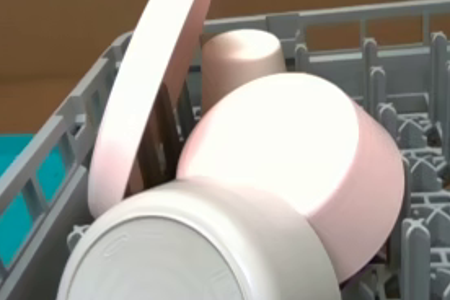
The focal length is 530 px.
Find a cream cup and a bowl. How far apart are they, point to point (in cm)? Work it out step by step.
Cream cup: at (245, 59), depth ~ 35.8 cm
Bowl: at (196, 287), depth ~ 18.4 cm
Difference across the image ~ 9.2 cm
Depth difference = 35.8 - 18.4 = 17.4 cm
Distance = sqrt(difference across the image**2 + depth difference**2) = sqrt(9.2**2 + 17.4**2) = 19.7 cm
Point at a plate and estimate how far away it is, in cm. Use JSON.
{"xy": [147, 75], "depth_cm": 25.6}
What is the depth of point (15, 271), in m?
0.29
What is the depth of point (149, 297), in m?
0.19
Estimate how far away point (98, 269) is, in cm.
19.9
